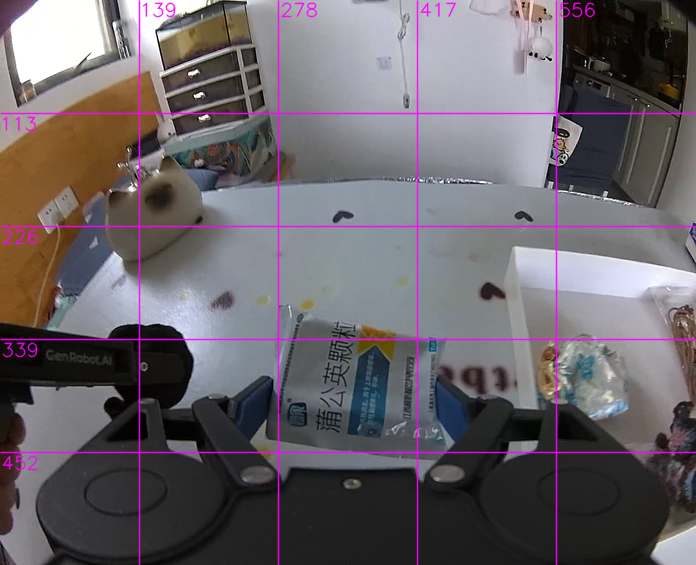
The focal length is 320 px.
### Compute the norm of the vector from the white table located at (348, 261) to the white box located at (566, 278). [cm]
approximately 24.1 cm

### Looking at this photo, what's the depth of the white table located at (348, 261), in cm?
approximately 36.4 cm

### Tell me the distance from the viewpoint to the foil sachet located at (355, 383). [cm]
approximately 12.8 cm

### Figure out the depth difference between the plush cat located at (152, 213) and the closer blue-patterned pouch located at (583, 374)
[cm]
approximately 20.1 cm

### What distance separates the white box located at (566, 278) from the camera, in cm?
approximately 28.6 cm

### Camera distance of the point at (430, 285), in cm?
approximately 32.7 cm

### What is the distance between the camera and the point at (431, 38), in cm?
approximately 82.4 cm

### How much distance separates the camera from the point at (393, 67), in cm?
approximately 93.4 cm

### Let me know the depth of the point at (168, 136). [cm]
approximately 100.7 cm

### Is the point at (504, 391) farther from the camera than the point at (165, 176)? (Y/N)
N

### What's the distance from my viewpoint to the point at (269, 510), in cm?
approximately 4.6 cm

